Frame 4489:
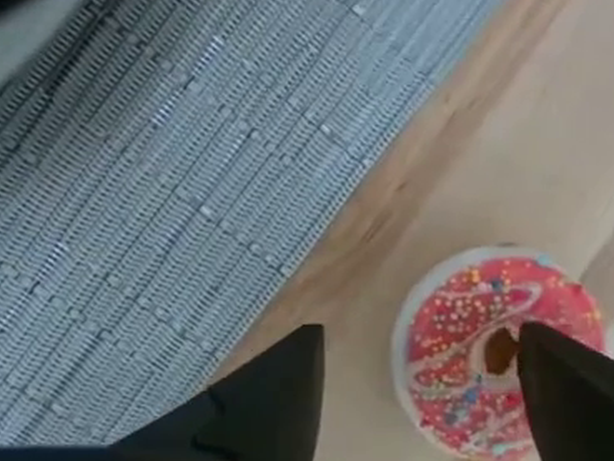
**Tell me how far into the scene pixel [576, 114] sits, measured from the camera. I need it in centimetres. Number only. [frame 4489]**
12.2

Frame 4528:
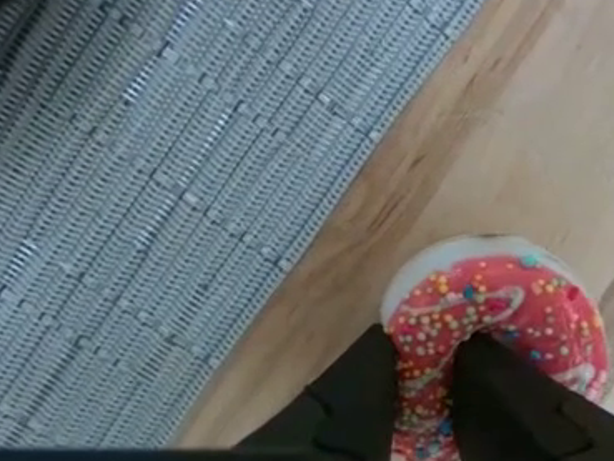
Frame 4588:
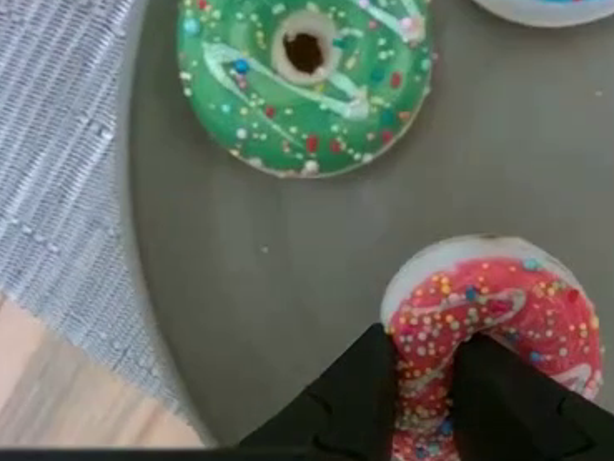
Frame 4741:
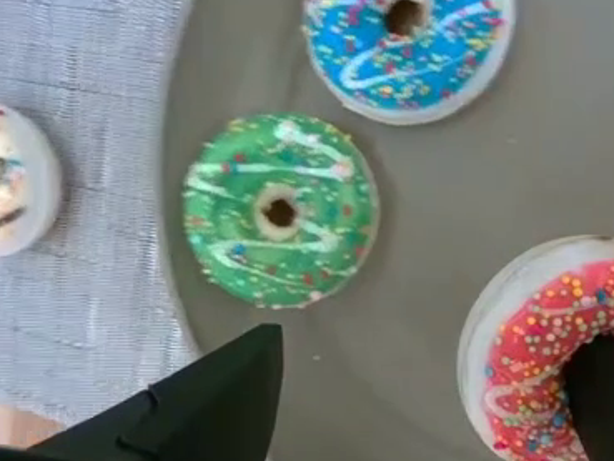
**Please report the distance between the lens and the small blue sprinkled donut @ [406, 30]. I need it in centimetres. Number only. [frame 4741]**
12.8

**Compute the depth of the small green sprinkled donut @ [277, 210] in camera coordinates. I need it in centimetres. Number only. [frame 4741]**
13.7

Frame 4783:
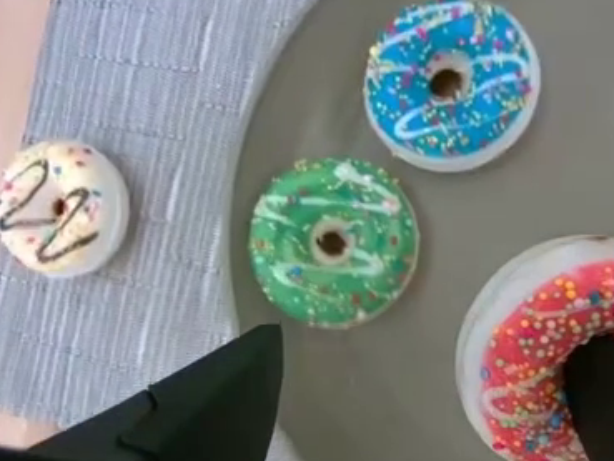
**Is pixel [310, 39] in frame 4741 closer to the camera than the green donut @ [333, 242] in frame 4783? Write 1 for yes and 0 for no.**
1

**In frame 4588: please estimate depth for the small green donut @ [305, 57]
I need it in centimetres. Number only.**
10.5

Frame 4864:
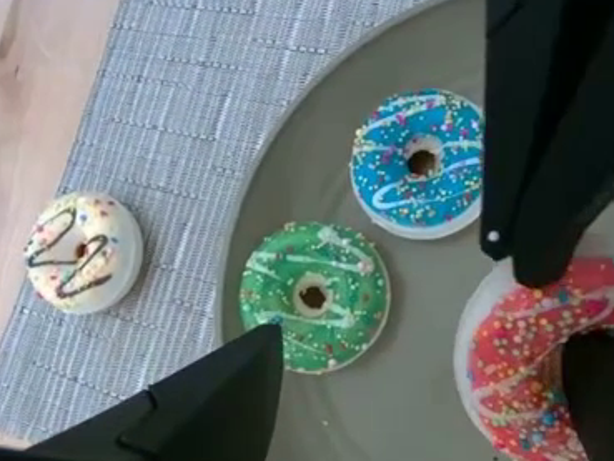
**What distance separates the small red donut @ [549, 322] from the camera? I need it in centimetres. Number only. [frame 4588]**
8.9

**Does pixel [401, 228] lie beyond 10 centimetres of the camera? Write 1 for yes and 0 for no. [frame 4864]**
1

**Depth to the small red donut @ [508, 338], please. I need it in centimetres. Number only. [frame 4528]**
9.0

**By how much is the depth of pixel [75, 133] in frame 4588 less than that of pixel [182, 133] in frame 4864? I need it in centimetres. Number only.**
9.2

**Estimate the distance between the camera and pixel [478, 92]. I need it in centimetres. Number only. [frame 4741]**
12.4

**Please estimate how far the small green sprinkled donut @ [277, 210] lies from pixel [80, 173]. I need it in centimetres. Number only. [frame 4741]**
8.1

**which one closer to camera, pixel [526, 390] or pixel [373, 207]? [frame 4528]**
pixel [526, 390]

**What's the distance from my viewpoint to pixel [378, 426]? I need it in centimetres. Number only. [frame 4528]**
6.8

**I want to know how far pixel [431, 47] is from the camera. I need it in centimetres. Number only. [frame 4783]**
14.9

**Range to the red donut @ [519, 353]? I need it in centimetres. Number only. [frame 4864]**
9.0

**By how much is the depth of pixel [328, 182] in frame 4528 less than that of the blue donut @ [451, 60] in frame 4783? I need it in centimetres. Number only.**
4.1

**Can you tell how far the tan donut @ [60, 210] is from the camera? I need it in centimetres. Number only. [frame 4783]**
19.6

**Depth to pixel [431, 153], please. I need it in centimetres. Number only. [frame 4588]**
11.4

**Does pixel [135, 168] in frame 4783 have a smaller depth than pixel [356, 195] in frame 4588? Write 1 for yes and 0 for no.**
0

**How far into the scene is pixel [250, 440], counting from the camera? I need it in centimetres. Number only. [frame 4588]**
6.3

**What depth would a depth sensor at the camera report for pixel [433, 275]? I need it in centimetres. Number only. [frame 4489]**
11.7

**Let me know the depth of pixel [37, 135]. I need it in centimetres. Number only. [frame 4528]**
10.5

